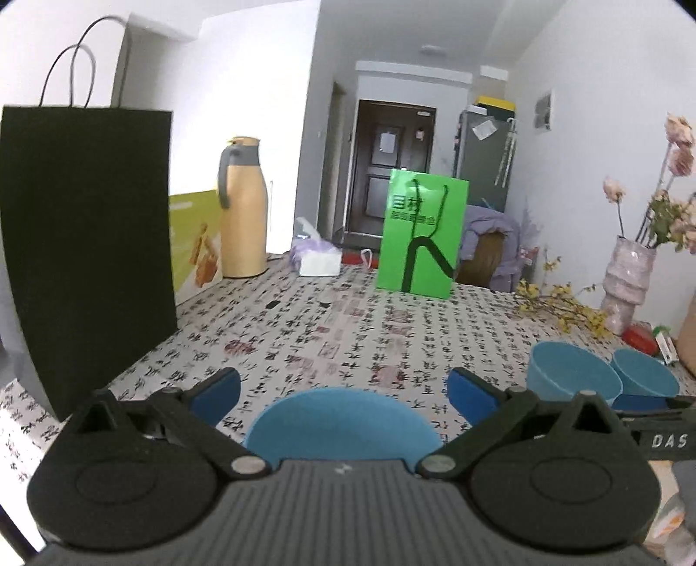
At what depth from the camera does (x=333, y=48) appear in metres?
3.014

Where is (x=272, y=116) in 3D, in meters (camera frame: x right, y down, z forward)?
(-0.704, -1.696, 2.802)

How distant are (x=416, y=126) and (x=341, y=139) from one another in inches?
52.29

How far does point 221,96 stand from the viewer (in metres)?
2.802

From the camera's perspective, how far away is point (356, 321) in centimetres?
60.2

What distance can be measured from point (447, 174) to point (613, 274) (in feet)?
14.978

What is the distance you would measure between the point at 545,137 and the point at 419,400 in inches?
102.43

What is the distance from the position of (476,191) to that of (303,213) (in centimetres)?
187.3

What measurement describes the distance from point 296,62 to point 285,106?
0.484m

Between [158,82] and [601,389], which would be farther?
[158,82]

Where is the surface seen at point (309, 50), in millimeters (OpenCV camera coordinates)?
(-339, -2302, 2503)

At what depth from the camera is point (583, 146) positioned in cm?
144.4

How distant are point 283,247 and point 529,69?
3.184 meters

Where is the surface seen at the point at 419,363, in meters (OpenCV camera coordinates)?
(0.116, 0.115, 0.492)

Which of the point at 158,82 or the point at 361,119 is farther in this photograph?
the point at 361,119

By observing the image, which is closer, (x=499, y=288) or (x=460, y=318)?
(x=460, y=318)

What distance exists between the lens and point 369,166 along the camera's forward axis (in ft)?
16.630

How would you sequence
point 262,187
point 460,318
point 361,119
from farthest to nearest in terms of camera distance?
point 361,119 > point 262,187 > point 460,318

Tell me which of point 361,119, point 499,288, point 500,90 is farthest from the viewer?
point 361,119

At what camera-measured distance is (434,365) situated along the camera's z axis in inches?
19.28

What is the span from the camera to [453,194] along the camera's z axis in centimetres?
69.1

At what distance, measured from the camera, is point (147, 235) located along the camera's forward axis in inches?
15.10

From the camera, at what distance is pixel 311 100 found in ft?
9.331
